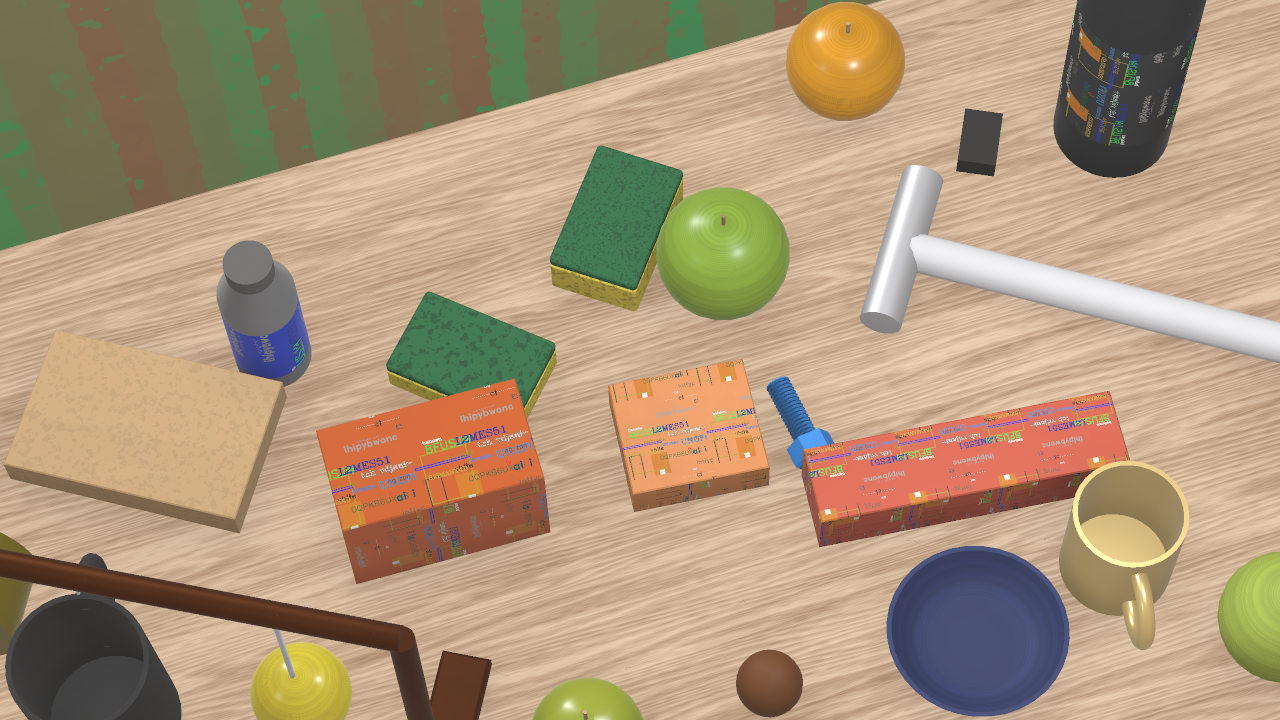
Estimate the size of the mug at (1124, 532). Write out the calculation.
True size ≈ 9.6 cm
Edge pixels: (1100, 612), (1146, 464)
Apparent size = √((1146 − 1100)² + (612 − 464)²) = 155 px
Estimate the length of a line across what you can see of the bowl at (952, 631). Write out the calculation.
True size ≈ 10.8 cm
Edge pixels: (887, 631), (1068, 631)
Apparent size = 1068 − 887 = 181 px
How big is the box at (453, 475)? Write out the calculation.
True size ≈ 12.2 cm
Edge pixels: (336, 507), (536, 454)
Apparent size = √((536 − 336)² + (507 − 454)²) = 207 px
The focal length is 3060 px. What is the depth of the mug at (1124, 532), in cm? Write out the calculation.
Distance = focal length × true size / apparent size = 3060 × 9.6 / 155 = 189.5 cm
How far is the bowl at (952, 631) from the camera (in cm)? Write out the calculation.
Distance = focal length × true size / apparent size = 3060 × 10.8 / 181 = 182.6 cm
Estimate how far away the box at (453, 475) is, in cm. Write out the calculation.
Distance = focal length × true size / apparent size = 3060 × 12.2 / 207 = 180.3 cm
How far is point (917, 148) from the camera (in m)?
1.997
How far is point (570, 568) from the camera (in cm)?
187.0
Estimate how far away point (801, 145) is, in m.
1.999
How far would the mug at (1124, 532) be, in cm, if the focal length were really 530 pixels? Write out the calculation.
Distance = focal length × true size / apparent size = 530 × 9.6 / 155 = 32.8 cm
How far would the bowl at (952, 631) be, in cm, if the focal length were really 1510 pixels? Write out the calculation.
Distance = focal length × true size / apparent size = 1510 × 10.8 / 181 = 90.1 cm
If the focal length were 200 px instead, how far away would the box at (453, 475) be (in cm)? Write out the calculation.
Distance = focal length × true size / apparent size = 200 × 12.2 / 207 = 11.8 cm
